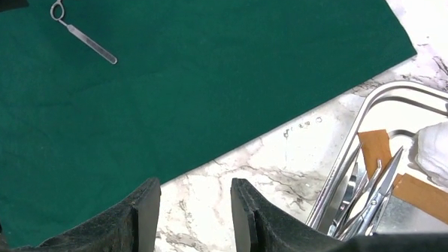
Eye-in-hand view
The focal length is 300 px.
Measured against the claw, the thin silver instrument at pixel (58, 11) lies left.
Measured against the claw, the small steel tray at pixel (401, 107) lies right.
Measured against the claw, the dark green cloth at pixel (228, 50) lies right.
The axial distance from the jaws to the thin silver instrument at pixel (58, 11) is 352 millimetres.
